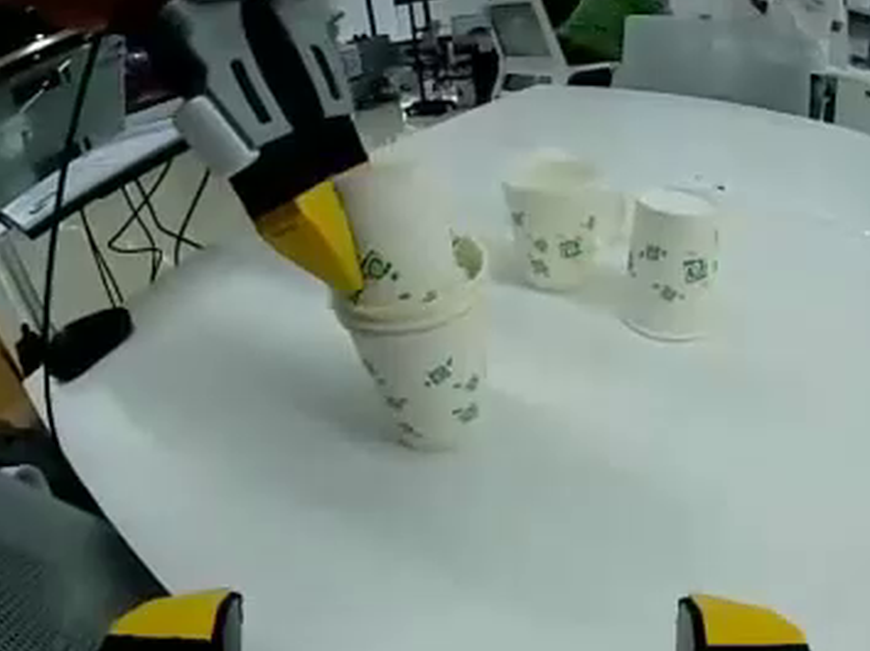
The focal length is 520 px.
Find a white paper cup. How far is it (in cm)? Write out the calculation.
Pixel: (399, 222)
Endpoints: (387, 160), (412, 303)
Apparent size = sqrt((412 - 387)**2 + (303 - 160)**2) = 145 px
Real size ~ 5.7 cm
Depth = focal length * real size / apparent size = 520 * 5.7 / 145 = 20.4 cm
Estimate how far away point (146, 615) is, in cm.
7.6
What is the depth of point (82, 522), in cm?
23.9
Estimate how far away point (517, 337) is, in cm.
34.0
